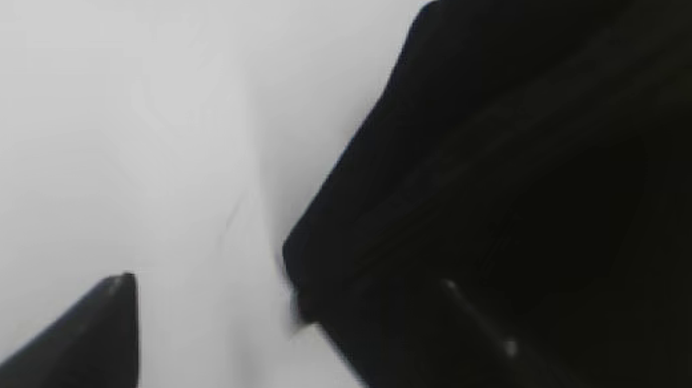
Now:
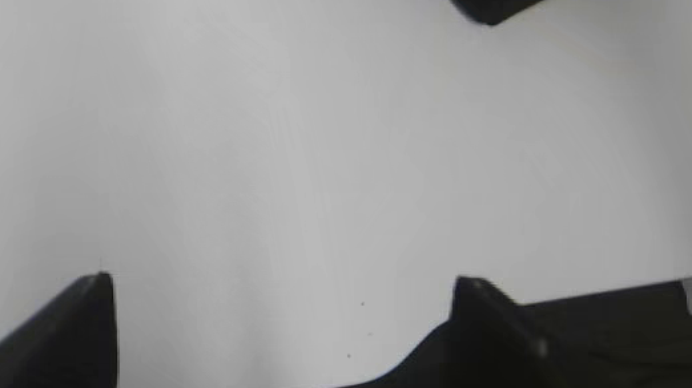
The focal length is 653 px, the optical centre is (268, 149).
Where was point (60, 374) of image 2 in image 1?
on the gripper
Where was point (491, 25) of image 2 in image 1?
out of view
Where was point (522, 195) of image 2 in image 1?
out of view
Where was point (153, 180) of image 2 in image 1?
out of view
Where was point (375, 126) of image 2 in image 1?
out of view
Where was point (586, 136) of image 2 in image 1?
out of view
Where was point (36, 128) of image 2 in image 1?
out of view
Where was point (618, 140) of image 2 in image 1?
out of view
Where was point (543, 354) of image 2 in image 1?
on the gripper
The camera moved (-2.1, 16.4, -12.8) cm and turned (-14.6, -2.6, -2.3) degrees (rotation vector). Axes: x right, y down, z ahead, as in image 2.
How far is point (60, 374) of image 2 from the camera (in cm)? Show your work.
Same point in image 1: it moves with the camera, so can't triangulate
Depth by eye ≈ 9.2 cm
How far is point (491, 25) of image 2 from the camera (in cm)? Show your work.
Same point in image 1: out of view, so can't triangulate
Depth by eye ≈ 39.5 cm
